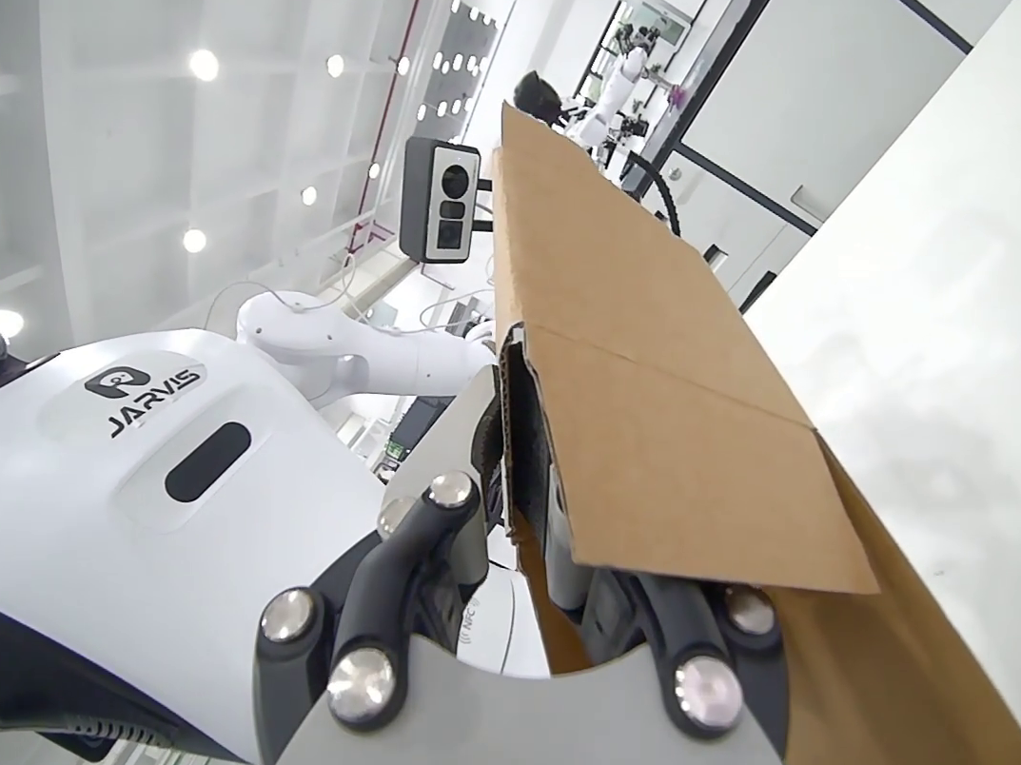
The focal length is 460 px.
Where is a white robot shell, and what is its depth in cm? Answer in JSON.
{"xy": [127, 530], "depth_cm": 25.1}
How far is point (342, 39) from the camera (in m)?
4.74
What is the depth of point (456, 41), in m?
5.86
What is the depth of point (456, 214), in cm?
26.2
